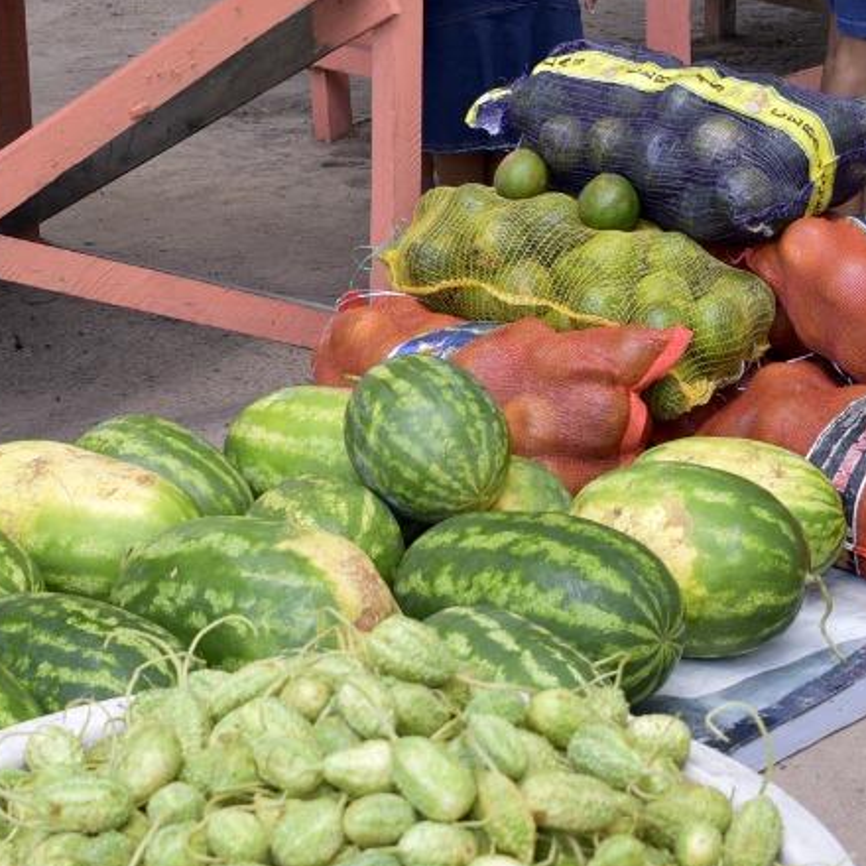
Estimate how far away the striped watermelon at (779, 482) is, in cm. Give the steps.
Opposite edges: (654, 446), (836, 565)
Physical size ≈ 36.5 cm
Apparent size = sqrt((836 - 654)^2 + (565 - 446)^2) = 217 px
Focal length ≈ 2260 px
Depth = focal length * physical size / apparent size = 2260 * 36.5 / 217 = 380.1 cm
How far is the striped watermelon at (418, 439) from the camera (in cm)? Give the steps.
Opposite edges: (425, 354), (425, 526)
Physical size ≈ 27.4 cm
Apparent size = 526 - 354 = 172 px
Depth = focal length * physical size / apparent size = 2260 * 27.4 / 172 = 360.0 cm
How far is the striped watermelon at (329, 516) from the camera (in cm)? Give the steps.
Opposite edges: (265, 490), (401, 557)
Physical size ≈ 23.8 cm
Apparent size = sqrt((401 - 265)^2 + (557 - 490)^2) = 152 px
Depth = focal length * physical size / apparent size = 2260 * 23.8 / 152 = 353.9 cm
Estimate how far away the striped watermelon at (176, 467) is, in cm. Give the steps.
Opposite edges: (99, 422), (250, 507)
Physical size ≈ 28.6 cm
Apparent size = sqrt((250 - 99)^2 + (507 - 422)^2) = 173 px
Depth = focal length * physical size / apparent size = 2260 * 28.6 / 173 = 373.6 cm
